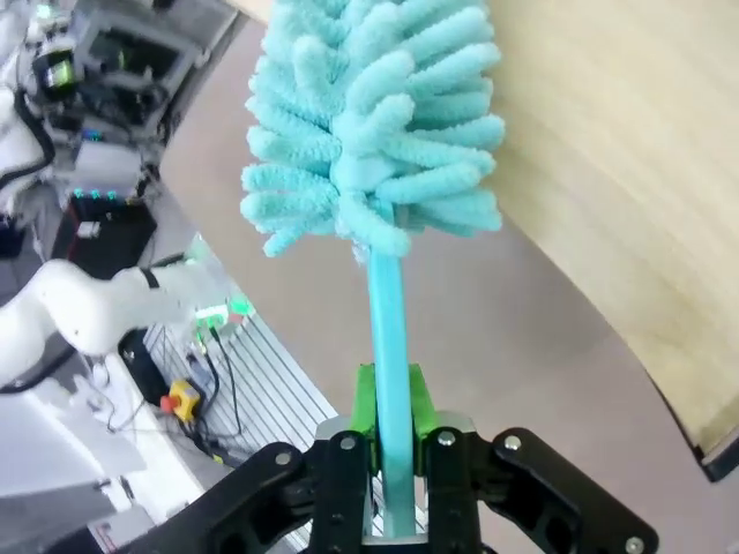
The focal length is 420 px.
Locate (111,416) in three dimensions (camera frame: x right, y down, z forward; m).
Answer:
(-0.697, 0.351, 0.931)

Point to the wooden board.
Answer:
(624, 173)

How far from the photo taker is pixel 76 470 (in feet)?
2.089

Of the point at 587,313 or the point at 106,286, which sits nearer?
the point at 587,313

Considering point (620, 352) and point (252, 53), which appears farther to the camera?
point (252, 53)

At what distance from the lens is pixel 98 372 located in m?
0.974

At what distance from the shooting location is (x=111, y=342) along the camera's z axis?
0.586 meters

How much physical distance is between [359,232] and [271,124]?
0.044 meters

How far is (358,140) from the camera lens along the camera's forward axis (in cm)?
10.3

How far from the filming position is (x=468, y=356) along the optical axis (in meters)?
0.509

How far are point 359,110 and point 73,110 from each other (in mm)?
2145

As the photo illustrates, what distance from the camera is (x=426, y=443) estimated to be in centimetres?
10.6

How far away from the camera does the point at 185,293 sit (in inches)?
30.54

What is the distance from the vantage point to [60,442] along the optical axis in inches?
28.02

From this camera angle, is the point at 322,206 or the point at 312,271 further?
the point at 312,271

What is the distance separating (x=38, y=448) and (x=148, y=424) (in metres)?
0.306

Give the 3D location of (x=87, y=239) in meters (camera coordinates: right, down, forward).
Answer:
(-1.411, -0.231, 1.731)

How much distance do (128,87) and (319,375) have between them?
1826mm
